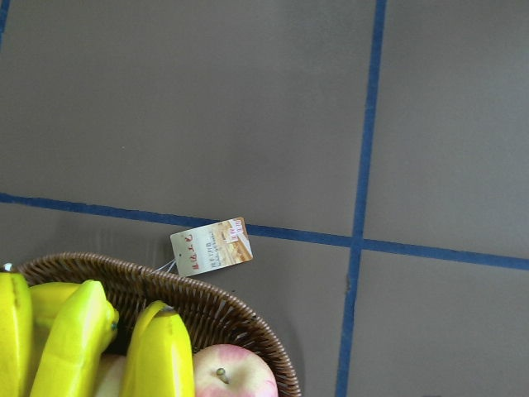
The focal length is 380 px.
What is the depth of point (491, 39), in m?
0.365
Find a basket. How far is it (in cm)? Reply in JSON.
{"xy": [216, 318], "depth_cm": 34.7}
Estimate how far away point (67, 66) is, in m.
0.403
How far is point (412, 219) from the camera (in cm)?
35.6
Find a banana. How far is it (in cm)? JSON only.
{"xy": [83, 328], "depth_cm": 27.4}
